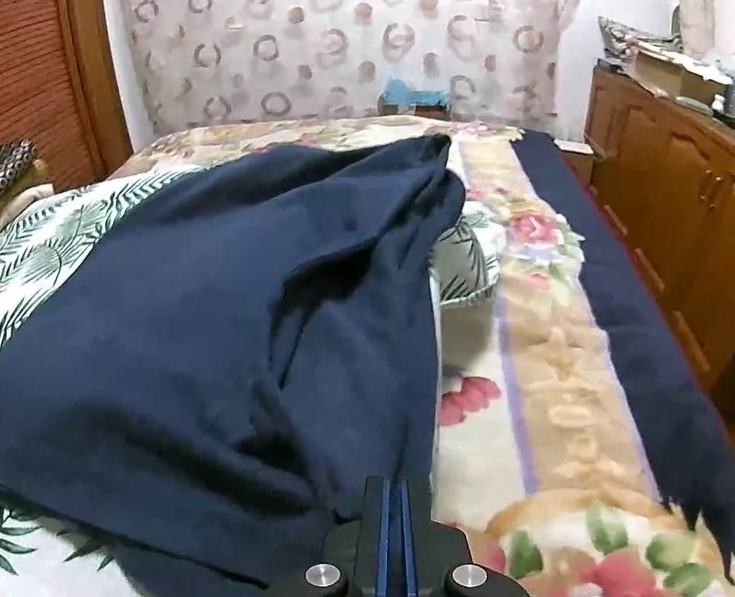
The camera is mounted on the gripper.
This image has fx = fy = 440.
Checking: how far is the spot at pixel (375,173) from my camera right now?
316 mm

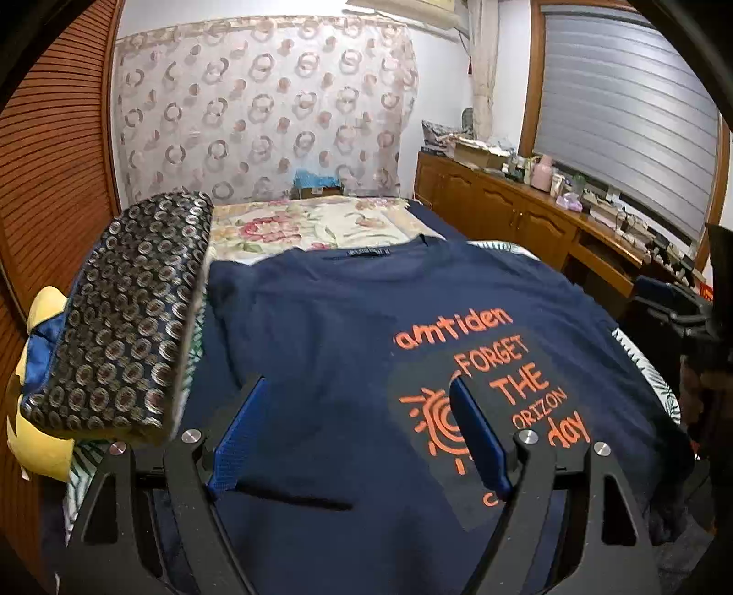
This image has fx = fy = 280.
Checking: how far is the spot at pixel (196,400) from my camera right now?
168 mm

